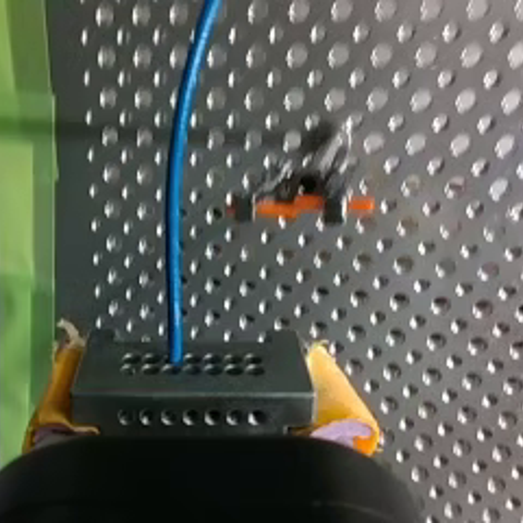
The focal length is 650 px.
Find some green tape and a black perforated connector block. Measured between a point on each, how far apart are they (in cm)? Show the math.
Green tape: at (3, 22), depth: about 35.9 cm
Black perforated connector block: at (238, 391), depth: about 11.0 cm
Difference in the image plane: about 19.1 cm
Depth difference = 35.9 - 11.0 = 24.9 cm
Straight-line distance = sqrt(difference in the image plane^2 + depth difference^2) = sqrt(19.1^2 + 24.9^2) = 31.4 cm
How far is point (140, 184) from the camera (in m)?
0.37
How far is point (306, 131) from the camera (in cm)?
33.3
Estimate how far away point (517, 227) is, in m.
0.32
